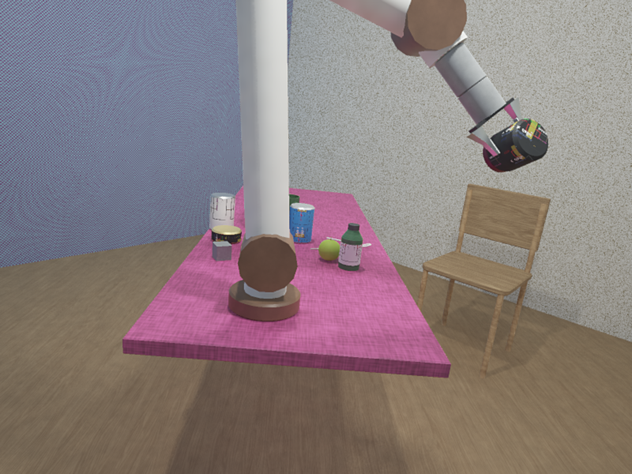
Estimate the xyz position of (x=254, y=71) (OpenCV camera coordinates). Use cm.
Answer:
(-10.1, -27.2, 72.9)

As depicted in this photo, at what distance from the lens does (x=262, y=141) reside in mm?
761

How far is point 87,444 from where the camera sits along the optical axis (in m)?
1.485

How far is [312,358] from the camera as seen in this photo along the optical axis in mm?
742

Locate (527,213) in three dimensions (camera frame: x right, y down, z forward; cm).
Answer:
(107.6, -11.9, 226.3)

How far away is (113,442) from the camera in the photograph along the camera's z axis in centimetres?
150.7

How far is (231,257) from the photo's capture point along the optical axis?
1127 mm

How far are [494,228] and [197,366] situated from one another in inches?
65.19

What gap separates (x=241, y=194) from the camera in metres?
1.949

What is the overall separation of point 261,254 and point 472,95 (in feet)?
1.589

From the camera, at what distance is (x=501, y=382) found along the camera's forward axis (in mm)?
2111

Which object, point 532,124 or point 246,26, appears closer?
point 246,26

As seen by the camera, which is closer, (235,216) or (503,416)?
(235,216)

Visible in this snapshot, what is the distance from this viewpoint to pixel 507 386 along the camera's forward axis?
2084 millimetres

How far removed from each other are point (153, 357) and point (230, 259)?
44.76 inches

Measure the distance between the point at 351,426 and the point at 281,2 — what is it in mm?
1496
